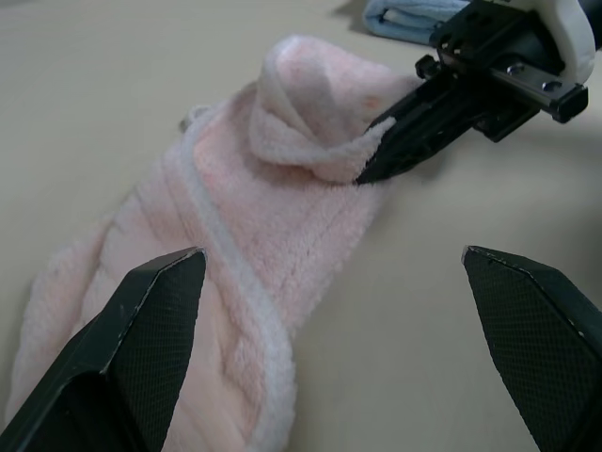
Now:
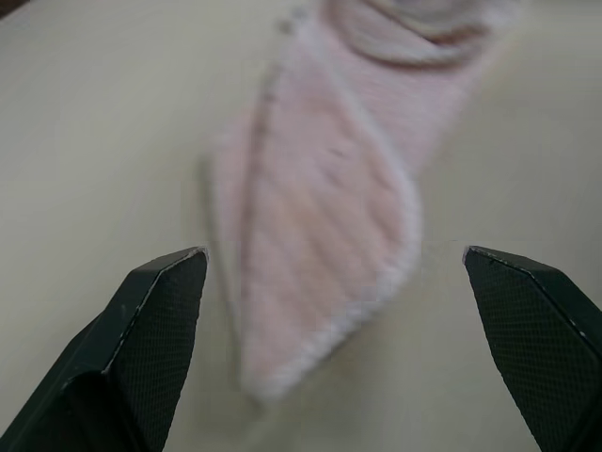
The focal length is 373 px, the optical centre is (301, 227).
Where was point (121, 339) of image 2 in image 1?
on the gripper
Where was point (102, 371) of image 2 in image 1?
on the gripper
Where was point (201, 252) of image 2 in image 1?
on the gripper
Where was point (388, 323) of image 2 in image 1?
out of view
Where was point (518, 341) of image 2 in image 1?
on the gripper
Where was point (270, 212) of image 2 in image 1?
hidden
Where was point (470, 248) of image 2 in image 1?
on the gripper
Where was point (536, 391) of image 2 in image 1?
on the gripper
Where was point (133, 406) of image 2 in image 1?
on the gripper
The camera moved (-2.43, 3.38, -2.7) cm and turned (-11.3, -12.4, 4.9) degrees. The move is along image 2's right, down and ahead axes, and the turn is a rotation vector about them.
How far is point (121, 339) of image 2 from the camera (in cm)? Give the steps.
Match in image 1: it moves with the camera, so can't triangulate
Depth ≈ 5.9 cm
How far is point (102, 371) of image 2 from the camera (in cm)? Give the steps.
Match in image 1: it moves with the camera, so can't triangulate
Depth ≈ 5.5 cm
